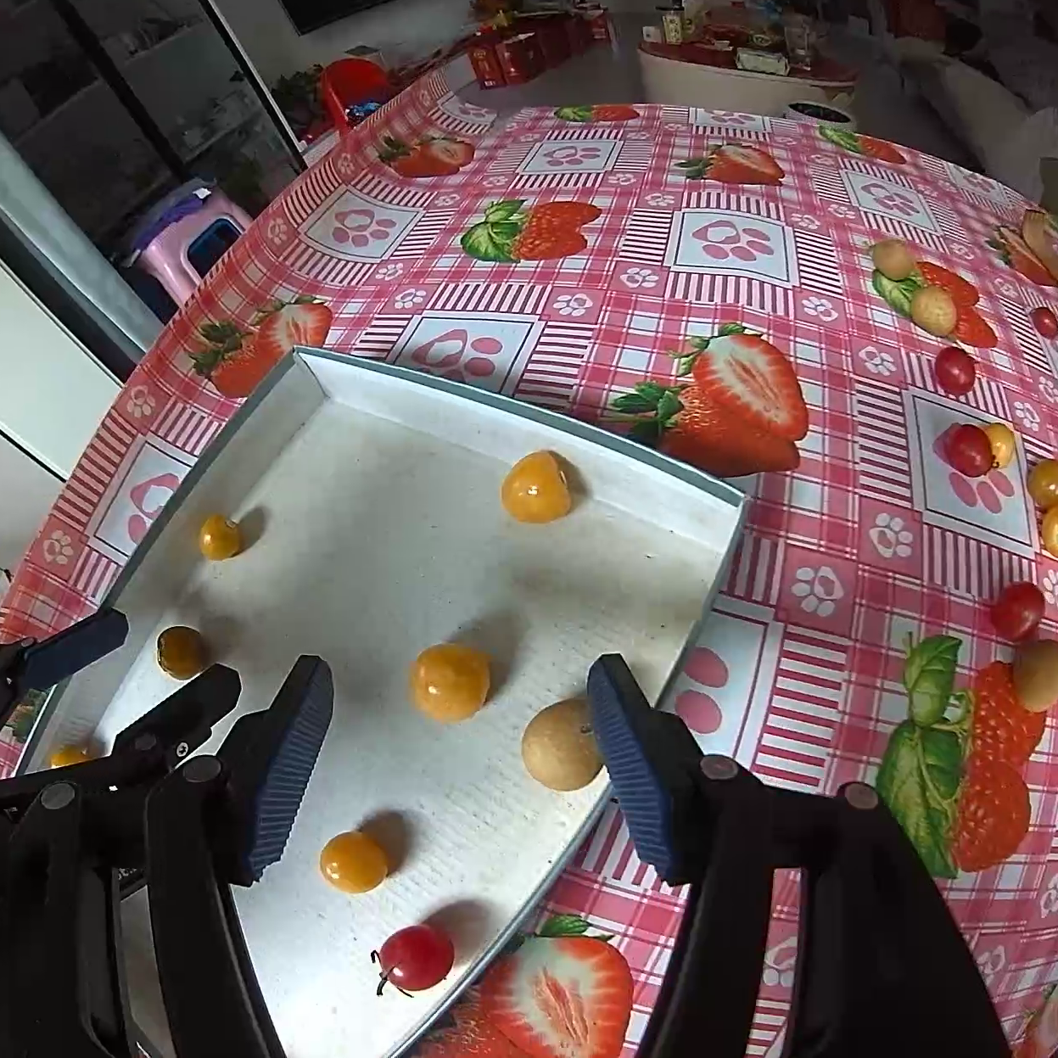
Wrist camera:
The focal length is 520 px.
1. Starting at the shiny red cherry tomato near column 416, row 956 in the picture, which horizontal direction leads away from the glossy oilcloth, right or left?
left
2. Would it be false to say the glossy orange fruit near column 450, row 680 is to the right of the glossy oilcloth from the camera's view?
yes
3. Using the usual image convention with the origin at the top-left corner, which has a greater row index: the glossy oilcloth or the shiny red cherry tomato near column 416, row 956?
the shiny red cherry tomato
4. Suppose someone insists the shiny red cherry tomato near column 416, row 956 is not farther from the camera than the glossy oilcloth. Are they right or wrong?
right
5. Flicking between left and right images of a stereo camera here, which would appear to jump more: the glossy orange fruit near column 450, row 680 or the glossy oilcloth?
the glossy orange fruit
